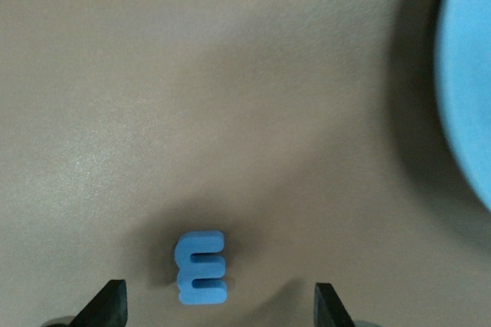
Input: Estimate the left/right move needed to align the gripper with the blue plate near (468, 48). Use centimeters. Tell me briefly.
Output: 10.7 centimeters right.
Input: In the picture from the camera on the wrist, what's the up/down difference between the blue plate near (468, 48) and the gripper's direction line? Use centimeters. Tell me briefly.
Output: 12.0 centimeters up relative to the gripper axis.
